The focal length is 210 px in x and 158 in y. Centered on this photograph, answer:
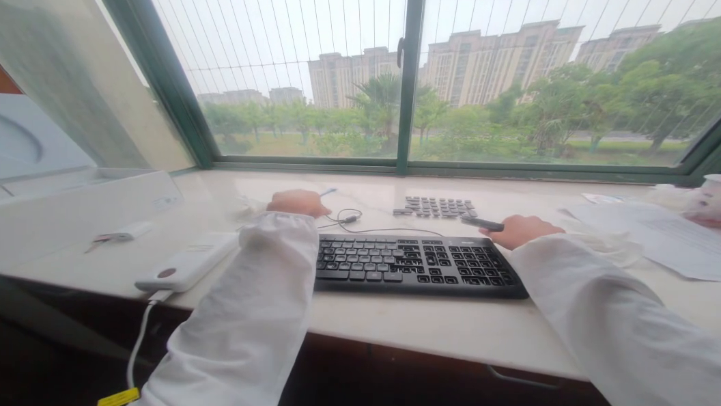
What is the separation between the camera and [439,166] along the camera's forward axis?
0.824m

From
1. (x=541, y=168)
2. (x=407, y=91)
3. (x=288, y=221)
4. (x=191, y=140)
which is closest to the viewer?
(x=288, y=221)

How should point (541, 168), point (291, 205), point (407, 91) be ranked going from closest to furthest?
1. point (291, 205)
2. point (407, 91)
3. point (541, 168)

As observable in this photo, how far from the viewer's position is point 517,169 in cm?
78.6

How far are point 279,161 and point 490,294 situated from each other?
1.059 metres

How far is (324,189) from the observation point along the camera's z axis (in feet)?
2.360

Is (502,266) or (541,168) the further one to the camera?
(541,168)

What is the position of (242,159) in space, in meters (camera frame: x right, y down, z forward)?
(-0.581, -0.281, 1.095)

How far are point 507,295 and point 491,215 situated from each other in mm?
282

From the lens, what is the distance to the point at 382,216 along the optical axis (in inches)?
19.91

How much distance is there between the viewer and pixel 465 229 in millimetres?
433

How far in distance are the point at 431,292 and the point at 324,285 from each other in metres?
0.146

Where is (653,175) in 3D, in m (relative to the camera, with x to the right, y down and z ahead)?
(1.009, -0.125, 0.679)

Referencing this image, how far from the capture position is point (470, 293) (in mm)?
265

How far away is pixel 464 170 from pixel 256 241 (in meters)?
0.811

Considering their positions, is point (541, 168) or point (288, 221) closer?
point (288, 221)

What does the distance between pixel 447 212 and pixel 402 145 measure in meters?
0.415

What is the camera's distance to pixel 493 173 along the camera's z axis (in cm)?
79.8

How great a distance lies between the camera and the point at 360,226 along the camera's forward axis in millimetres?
467

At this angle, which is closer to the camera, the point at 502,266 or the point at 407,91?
the point at 502,266

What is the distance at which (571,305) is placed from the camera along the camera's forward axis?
0.202 metres

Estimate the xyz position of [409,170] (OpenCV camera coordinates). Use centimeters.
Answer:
(19.5, -17.0, 83.8)

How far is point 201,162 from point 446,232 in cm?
119.0
